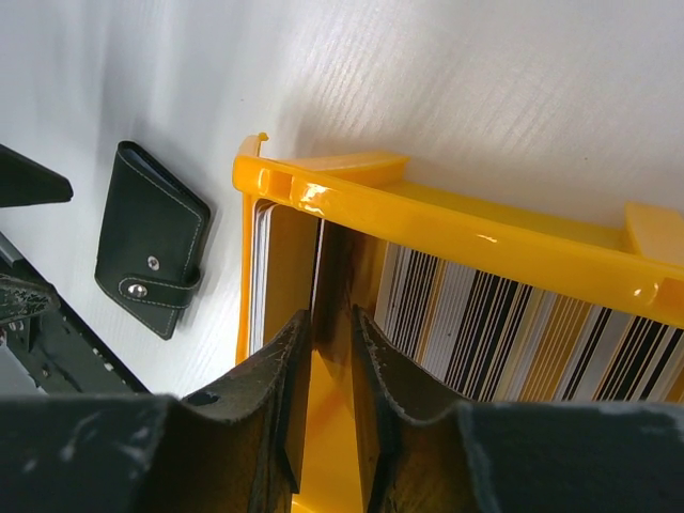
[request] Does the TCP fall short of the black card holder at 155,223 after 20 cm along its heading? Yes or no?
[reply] no
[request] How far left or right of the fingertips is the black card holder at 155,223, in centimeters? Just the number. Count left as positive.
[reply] +10.4
